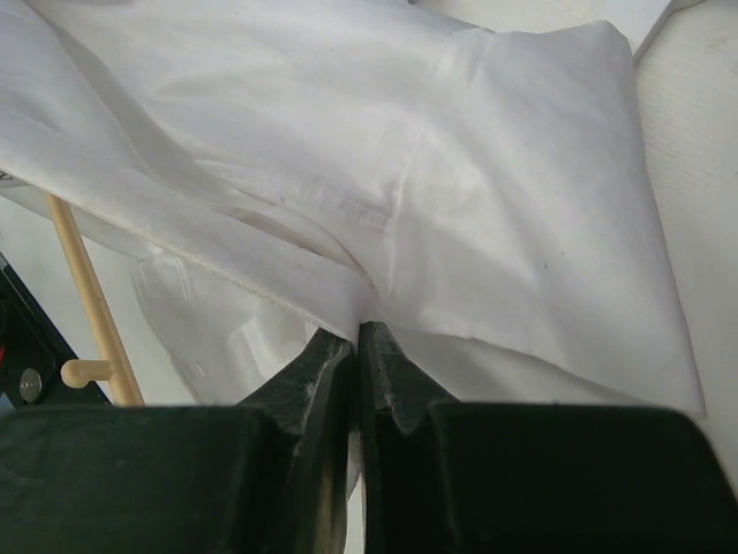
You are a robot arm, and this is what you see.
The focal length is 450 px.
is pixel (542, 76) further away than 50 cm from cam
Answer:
nope
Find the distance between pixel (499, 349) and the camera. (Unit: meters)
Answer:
I'd say 0.246 m.
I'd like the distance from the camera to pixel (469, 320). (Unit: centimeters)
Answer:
It's 24.5 cm away.
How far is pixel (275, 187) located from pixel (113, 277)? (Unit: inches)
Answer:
8.1 in or so.
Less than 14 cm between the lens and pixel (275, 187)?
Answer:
nope
